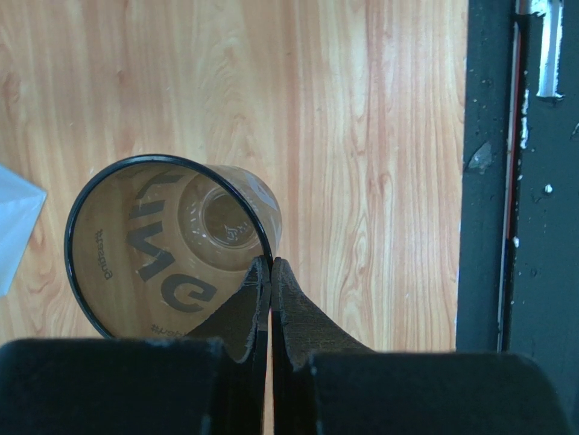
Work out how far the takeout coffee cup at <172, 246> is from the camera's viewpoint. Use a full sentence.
In this image, the depth of the takeout coffee cup at <172, 246> is roughly 0.194 m.
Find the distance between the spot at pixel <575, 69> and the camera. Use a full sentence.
The distance from the camera to the spot at pixel <575, 69> is 0.274 m.
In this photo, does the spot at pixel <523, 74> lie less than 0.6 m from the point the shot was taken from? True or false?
True
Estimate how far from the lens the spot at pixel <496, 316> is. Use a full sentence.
The spot at pixel <496, 316> lies at roughly 0.320 m from the camera.
